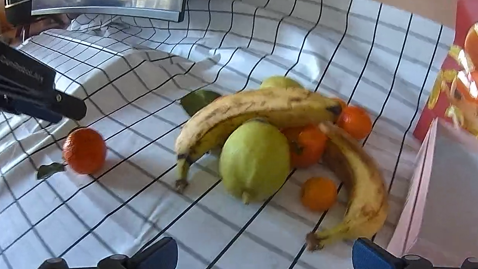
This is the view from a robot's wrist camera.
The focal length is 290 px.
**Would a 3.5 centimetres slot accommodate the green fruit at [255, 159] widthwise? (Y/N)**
N.

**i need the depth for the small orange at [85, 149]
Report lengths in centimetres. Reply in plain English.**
The depth of the small orange at [85, 149] is 22.0 centimetres.

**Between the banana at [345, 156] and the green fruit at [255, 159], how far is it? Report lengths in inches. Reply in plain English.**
Measured point to point, the green fruit at [255, 159] and the banana at [345, 156] are 3.8 inches apart.

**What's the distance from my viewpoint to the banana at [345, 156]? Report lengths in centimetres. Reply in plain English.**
The banana at [345, 156] has a depth from the camera of 26.0 centimetres.

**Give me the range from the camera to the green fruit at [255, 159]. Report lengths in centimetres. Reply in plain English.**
The distance between the lens and the green fruit at [255, 159] is 21.0 centimetres.

